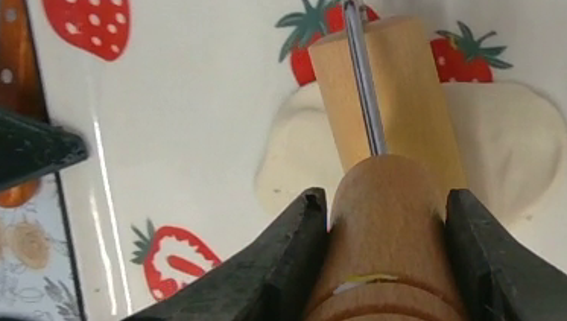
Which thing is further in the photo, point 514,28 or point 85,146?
point 85,146

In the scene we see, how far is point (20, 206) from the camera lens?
0.388 meters

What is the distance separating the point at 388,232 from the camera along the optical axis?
120mm

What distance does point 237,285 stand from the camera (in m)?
0.095

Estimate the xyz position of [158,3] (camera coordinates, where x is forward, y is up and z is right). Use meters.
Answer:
(0.307, 0.071, -0.055)

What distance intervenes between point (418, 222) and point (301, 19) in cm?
15.8

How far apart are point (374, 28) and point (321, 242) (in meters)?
0.097

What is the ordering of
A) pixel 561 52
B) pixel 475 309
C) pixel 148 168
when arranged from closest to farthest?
pixel 475 309 → pixel 561 52 → pixel 148 168

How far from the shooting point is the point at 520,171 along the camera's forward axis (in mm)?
232

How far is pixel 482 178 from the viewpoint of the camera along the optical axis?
0.240m

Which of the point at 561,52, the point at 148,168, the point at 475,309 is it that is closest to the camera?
the point at 475,309

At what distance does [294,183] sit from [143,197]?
8.7cm

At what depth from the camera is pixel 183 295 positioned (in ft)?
0.311

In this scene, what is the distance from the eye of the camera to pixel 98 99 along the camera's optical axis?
0.339 m

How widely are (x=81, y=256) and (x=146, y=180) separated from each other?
66 millimetres

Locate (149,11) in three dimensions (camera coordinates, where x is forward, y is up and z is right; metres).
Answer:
(0.311, 0.069, -0.060)

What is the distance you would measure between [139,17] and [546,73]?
18.7 cm

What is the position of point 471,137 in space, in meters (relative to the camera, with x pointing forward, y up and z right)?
(0.240, 0.009, 0.071)

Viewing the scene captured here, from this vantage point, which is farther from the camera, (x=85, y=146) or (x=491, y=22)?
(x=85, y=146)

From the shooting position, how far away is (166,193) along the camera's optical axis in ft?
1.074

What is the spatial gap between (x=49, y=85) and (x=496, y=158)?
0.220 m

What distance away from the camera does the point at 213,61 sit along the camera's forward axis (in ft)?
0.973
